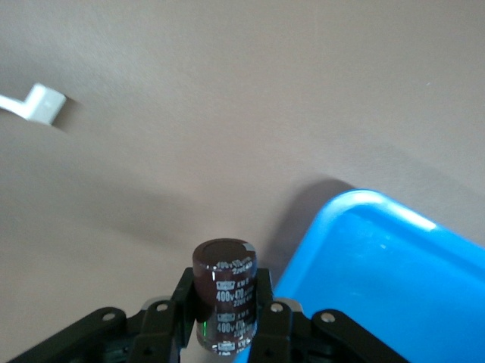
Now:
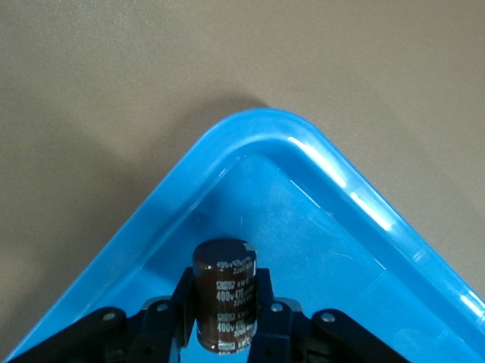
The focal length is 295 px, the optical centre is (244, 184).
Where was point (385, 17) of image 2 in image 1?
[400, 109]
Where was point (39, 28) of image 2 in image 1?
[208, 176]
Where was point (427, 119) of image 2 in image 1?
[446, 158]
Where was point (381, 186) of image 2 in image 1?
[428, 208]
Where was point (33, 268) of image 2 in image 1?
hidden
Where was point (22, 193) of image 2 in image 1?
hidden
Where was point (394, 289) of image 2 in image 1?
[459, 276]
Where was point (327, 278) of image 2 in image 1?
[408, 279]
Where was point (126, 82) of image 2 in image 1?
[258, 190]
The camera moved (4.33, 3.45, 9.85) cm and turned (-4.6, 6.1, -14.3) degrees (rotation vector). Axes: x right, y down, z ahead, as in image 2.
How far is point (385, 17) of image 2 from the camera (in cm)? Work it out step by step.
In image 1: (400, 109)
Lens distortion: small
With the camera's turn undone = (400, 109) rotated by (4.6, -6.1, 14.3) degrees = (380, 124)
Disparity in y = 124 - 17 = 107 px
Pixels from centre = 124 - 184 = -60 px
Depth = (focal length * move down - pixels from centre * move ahead) / disparity = (295 * 3.45 - (-60) * 9.85) / 107 = (1017.75 - (-591)) / 107 = 1608.75 / 107 = 15.0 cm
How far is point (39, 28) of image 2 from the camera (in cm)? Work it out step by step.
In image 1: (208, 176)
Lens distortion: small
With the camera's turn undone = (208, 176) rotated by (4.6, -6.1, 14.3) degrees = (182, 139)
Disparity in x = 182 - 39 = 143 px
Pixels from centre = 182 - 244 = -62 px
Depth = (focal length * move right - pixels from centre * move ahead) / disparity = (295 * 4.33 - (-62) * 9.85) / 143 = (1277.35 - (-610.7)) / 143 = 1888.05 / 143 = 13.2 cm
